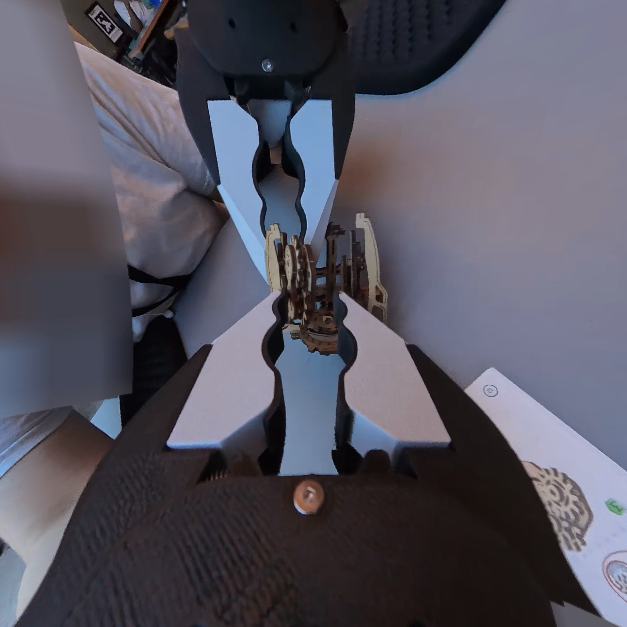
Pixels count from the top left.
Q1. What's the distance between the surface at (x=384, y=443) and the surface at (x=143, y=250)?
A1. 36.0 cm

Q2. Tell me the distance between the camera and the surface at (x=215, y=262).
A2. 37.0 cm

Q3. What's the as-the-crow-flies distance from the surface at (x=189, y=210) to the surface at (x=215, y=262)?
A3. 7.3 cm

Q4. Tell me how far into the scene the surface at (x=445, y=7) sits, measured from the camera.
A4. 23.2 cm

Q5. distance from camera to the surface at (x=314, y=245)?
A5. 16.5 cm

